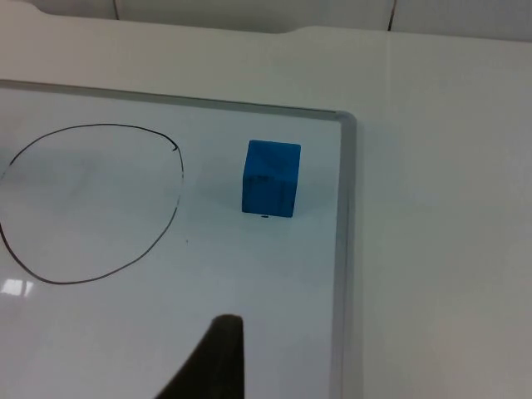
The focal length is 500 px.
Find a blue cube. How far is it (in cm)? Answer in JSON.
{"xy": [271, 178], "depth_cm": 44.4}
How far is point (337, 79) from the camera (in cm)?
63.2
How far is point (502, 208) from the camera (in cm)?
49.8
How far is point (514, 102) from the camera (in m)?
0.607
